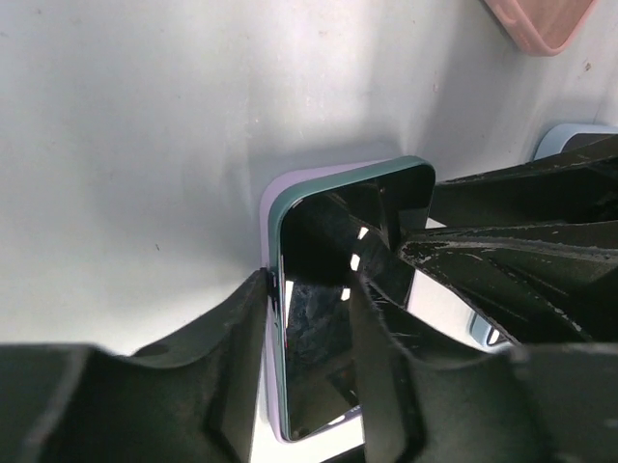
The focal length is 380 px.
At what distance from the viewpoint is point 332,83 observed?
0.443 feet

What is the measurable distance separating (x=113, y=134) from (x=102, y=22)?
2.9 centimetres

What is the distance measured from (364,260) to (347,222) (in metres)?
0.023

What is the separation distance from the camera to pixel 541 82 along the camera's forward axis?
18.4 cm

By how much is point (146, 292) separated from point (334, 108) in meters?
0.097

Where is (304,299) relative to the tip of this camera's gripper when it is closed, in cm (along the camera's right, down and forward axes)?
(-0.1, 0.8, -0.2)

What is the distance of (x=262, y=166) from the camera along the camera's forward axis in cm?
13.6

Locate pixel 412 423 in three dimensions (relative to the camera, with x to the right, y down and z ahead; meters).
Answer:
(0.016, 0.030, 0.060)

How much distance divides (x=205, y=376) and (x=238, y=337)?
0.025 m

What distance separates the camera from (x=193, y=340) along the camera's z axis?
0.080m

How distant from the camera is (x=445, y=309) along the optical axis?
0.233 m

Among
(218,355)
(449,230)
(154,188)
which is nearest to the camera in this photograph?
(218,355)

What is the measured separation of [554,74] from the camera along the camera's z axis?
186 millimetres

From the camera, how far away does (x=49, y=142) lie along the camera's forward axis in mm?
104

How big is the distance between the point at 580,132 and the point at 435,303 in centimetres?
12.0

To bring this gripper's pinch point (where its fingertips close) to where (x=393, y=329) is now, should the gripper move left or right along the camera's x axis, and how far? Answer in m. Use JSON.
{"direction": "right", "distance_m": 0.021}

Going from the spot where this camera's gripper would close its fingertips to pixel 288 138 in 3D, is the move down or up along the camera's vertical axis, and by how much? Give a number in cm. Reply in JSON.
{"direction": "up", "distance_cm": 5.2}

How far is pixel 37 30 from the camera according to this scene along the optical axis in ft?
0.304

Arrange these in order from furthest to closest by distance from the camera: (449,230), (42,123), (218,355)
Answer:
(449,230) > (42,123) > (218,355)

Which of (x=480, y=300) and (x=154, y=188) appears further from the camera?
(x=480, y=300)

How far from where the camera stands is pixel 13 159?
10.1 cm

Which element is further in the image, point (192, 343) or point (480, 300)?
point (480, 300)

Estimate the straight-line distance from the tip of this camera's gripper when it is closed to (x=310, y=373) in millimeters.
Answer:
48

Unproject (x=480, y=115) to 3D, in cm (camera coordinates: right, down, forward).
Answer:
(7.9, -5.6, 17.5)

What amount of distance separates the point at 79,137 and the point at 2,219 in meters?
0.032

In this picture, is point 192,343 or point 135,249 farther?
point 135,249

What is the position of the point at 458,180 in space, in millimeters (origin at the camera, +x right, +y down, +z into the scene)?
(63, -23, 162)
